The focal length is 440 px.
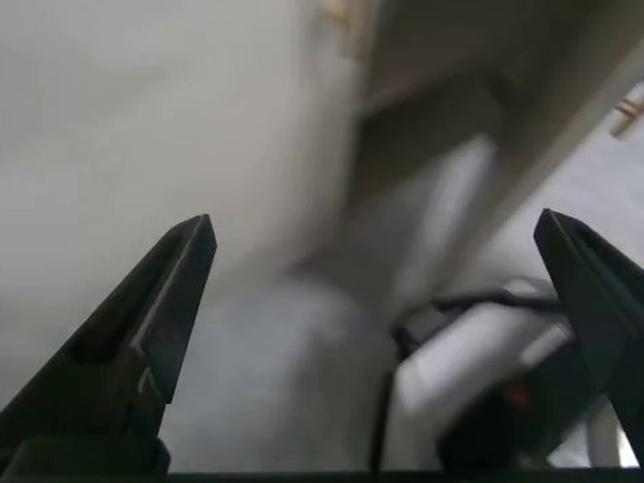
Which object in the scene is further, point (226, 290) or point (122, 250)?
point (226, 290)

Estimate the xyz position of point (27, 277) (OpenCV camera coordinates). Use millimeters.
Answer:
(-289, 35, 441)

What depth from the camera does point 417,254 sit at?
874mm

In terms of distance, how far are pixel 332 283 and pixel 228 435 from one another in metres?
0.319

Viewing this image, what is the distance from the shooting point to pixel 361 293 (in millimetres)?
838

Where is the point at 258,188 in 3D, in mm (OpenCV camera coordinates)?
(-77, -64, 535)

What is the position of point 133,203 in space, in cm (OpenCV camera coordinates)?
(-18.4, -3.7, 43.7)

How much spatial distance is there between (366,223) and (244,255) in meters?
0.327

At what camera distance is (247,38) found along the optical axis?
352 mm

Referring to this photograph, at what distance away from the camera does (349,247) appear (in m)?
0.879

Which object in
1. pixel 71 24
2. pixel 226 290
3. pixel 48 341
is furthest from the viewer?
pixel 226 290

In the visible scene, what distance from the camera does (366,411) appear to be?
0.745 m

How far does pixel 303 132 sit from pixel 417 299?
0.463m

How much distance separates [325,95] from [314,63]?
0.051 meters

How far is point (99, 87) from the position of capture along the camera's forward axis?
319 millimetres

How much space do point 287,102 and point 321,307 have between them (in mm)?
467

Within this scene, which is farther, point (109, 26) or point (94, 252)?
point (94, 252)

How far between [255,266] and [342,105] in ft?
1.063

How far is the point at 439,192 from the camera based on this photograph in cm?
94.1

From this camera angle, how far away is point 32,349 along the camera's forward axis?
1.755ft

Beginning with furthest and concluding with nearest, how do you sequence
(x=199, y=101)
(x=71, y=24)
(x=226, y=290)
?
(x=226, y=290)
(x=199, y=101)
(x=71, y=24)

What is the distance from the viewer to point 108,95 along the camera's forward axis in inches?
12.89

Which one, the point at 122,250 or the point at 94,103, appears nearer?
the point at 94,103
